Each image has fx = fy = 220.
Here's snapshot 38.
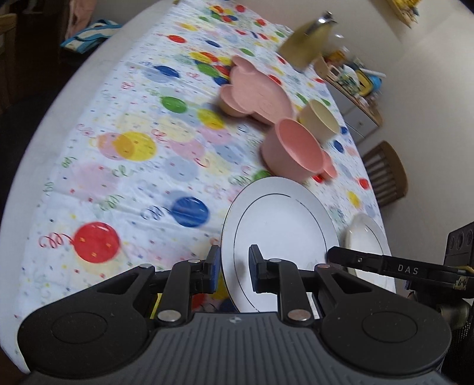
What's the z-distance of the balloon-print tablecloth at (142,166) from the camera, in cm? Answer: 24.3 centimetres.
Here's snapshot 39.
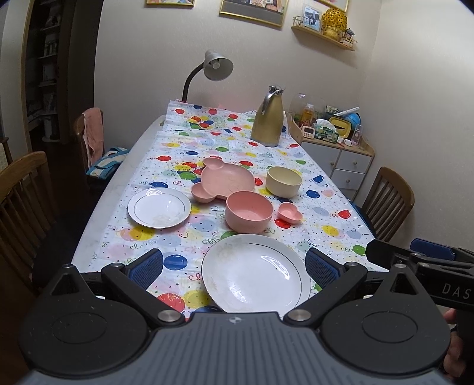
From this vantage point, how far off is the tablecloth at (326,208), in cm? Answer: 65.8 centimetres.
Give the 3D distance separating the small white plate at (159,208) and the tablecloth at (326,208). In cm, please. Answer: 49.2 centimetres.
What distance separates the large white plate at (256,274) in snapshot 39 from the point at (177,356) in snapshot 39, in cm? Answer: 38.6 centimetres.
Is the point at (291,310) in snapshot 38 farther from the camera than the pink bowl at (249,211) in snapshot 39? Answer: No.
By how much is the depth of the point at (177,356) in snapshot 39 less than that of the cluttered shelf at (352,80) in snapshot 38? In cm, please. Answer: 89.7 centimetres.
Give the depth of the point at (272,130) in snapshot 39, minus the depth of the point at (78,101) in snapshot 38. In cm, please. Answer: 73.9 centimetres.
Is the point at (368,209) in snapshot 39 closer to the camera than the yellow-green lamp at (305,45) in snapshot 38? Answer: No.
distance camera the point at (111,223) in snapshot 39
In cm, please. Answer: 44.3 centimetres.
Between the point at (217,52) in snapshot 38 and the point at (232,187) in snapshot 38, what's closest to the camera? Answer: The point at (232,187) in snapshot 38.
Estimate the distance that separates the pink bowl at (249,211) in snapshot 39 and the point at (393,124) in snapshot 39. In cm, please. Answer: 120.5 centimetres.
